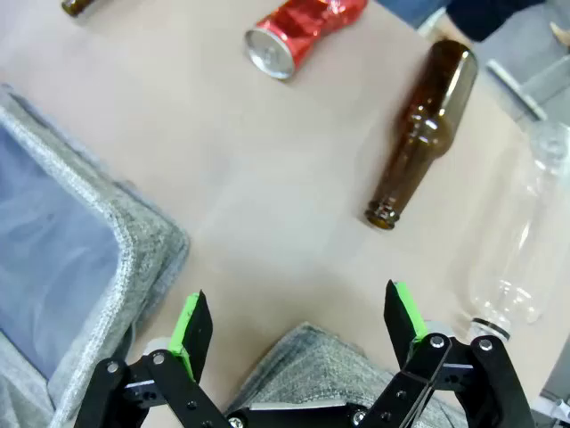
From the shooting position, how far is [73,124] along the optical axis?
0.24m

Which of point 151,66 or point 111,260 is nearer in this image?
point 111,260

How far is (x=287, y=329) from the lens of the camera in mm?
246

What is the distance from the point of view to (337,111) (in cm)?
26.9

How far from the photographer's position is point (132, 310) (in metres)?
0.17

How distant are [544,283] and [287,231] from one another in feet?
1.00

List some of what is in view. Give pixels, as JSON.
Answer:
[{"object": "CAN basket", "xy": [311, 362]}]

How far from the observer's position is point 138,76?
25.0cm

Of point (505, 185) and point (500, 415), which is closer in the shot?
point (500, 415)

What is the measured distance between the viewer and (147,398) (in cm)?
9.0

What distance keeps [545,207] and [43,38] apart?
598mm

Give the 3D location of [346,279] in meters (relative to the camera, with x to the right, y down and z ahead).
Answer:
(0.049, 0.048, 0.256)

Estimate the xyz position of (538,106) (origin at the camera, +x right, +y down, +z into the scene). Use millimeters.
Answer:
(1219, -546, 1158)

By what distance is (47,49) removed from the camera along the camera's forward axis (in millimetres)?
241

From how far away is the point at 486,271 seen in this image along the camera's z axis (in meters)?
0.27

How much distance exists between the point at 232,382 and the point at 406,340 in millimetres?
175

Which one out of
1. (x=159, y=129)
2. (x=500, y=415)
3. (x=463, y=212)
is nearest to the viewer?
(x=500, y=415)

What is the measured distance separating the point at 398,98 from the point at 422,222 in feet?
0.39
